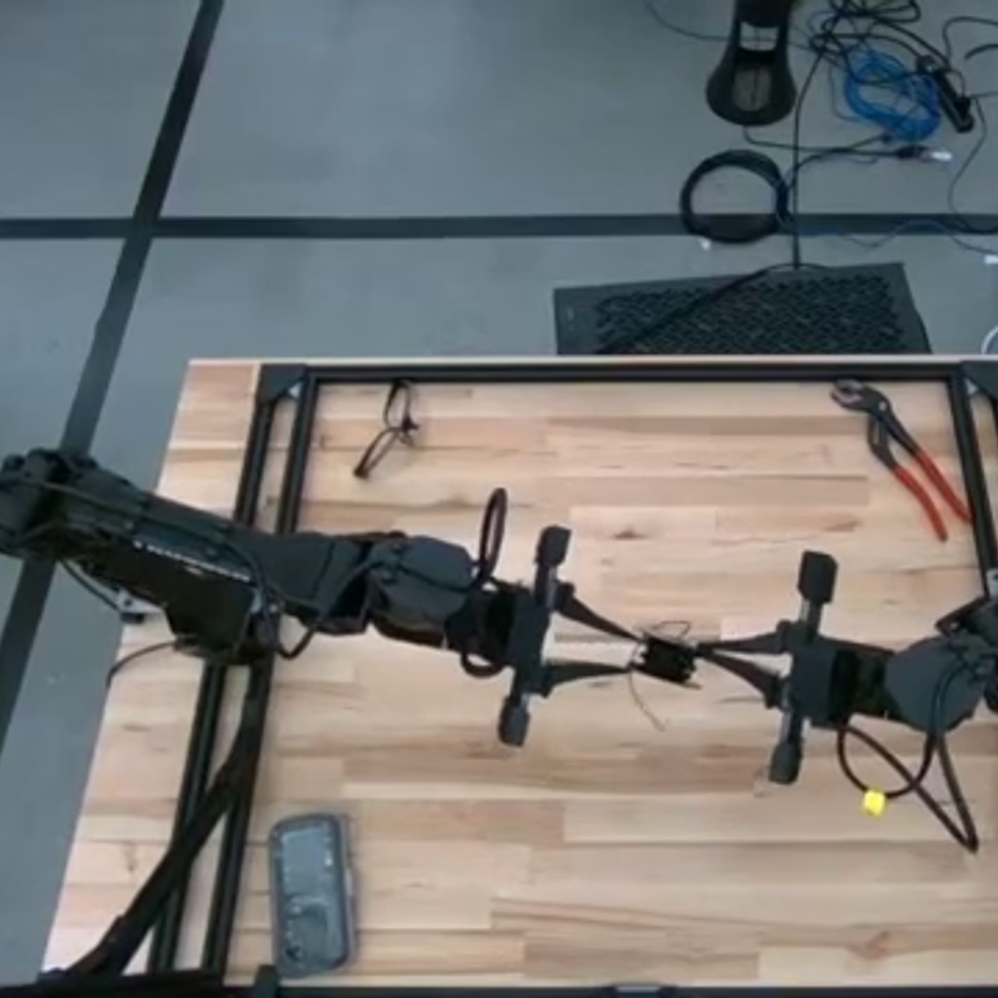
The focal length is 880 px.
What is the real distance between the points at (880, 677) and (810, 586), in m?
0.09
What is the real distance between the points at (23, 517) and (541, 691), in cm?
42.4
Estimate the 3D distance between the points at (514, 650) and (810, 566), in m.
0.24
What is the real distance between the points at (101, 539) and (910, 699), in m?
0.60
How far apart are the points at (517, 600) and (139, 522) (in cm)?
29.0
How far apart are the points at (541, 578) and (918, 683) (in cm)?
31.1
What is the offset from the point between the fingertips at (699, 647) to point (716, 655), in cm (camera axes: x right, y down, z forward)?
1.3, 0.5, -1.3
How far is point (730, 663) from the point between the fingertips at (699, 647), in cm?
3.2
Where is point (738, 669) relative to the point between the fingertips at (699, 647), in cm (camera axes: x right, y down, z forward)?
3.0, 1.4, -2.3
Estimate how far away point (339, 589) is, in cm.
69.4
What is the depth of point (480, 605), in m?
0.71
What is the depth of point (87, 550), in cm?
74.3
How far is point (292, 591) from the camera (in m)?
0.68
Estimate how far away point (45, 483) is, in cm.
69.3
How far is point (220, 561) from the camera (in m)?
0.68
